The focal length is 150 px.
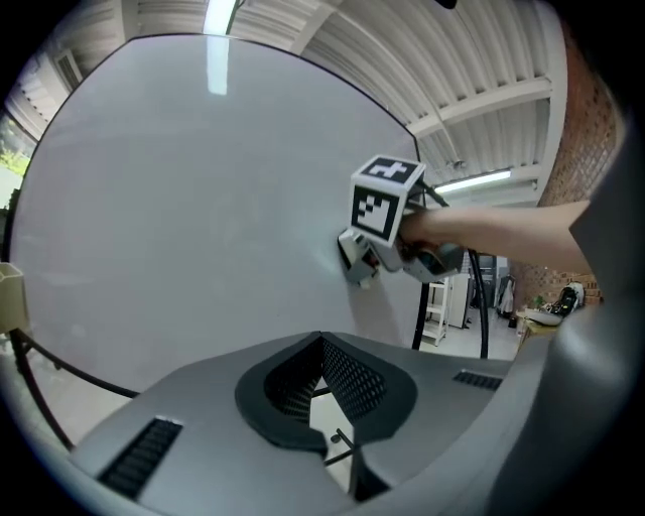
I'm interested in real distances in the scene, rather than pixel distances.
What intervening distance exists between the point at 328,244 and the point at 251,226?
142 millimetres

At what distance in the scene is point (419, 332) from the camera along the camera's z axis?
0.442m

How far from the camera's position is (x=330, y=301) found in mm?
294

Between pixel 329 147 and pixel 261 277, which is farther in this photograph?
pixel 329 147

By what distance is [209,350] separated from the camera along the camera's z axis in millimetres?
191

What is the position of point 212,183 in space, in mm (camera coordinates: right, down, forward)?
(-174, -114, 194)

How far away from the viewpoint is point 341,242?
0.290 metres

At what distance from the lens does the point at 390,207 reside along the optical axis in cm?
14.1

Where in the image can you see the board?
[182,203]

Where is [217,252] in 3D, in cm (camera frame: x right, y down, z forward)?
(-16.0, -0.6, 20.2)

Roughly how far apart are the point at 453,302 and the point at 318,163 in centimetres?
414.3

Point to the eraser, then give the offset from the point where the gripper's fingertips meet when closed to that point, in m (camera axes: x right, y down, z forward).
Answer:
[353,265], offset (0.045, -0.037, 0.154)

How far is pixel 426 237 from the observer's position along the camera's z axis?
0.172 meters

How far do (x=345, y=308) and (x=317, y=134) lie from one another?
38.5 cm

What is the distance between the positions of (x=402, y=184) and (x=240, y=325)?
0.290 metres

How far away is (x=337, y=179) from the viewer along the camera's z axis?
0.301 m

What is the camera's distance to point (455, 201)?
8.344ft

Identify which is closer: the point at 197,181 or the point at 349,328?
the point at 197,181

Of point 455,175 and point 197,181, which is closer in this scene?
point 197,181
